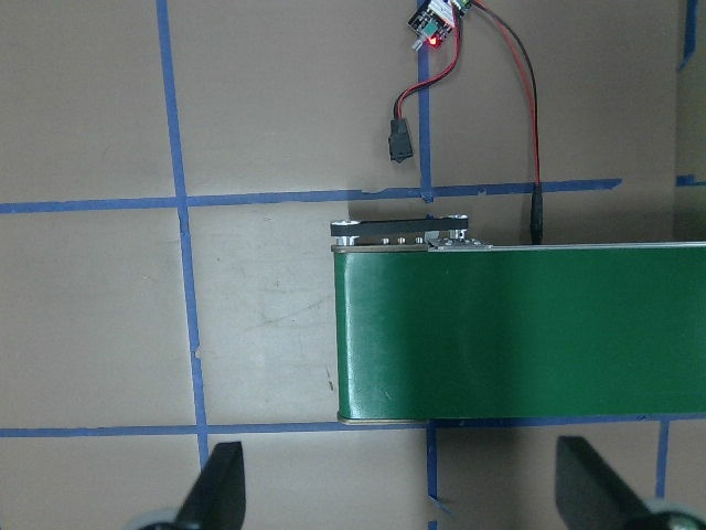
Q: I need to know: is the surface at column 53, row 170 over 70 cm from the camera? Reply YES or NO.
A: NO
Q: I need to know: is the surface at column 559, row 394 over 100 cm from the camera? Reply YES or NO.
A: NO
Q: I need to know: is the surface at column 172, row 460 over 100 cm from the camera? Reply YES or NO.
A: NO
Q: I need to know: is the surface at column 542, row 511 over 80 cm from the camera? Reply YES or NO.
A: NO
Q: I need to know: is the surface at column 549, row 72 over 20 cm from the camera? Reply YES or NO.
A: YES
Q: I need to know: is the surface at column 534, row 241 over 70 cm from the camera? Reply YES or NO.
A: NO
